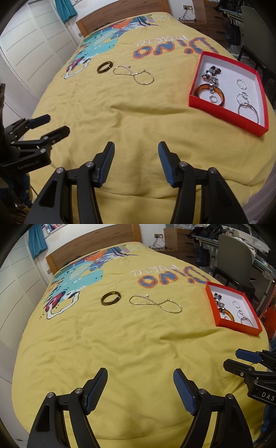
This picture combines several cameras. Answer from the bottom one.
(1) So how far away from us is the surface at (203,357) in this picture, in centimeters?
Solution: About 19.5 cm from the camera.
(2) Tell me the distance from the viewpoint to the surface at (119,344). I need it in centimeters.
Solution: It's roughly 25.1 cm from the lens.
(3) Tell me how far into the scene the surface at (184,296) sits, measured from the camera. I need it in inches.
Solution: Somewhere near 12.5 in.
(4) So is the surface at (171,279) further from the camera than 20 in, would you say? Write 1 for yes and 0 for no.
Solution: 0
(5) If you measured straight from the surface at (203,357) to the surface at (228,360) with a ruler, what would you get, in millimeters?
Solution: I'd say 81 mm.
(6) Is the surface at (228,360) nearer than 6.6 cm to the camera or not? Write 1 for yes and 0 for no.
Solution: 0
